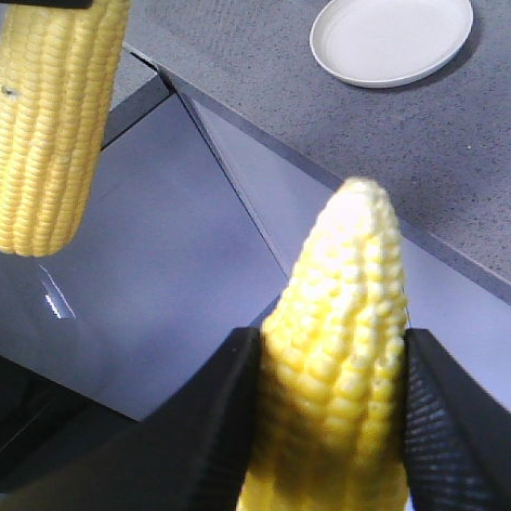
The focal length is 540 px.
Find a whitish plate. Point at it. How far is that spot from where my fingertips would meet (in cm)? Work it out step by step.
Where the fingertips would meet: at (333, 367), depth ≈ 12.0 cm
Whitish plate: at (391, 35), depth ≈ 66.8 cm
Ahead = object depth − fingertip depth = 66.8 − 12.0 = 54.8 cm
Right of the fingertips ≈ 7.2 cm
Down from the fingertips ≈ -27.6 cm
Distance = √(ahead² + right² + down²) = √(54.8² + 7.2² + (-27.6)²) = 61.8 cm
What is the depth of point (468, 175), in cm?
53.4
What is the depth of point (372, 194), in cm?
11.1
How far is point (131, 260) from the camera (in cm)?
91.7
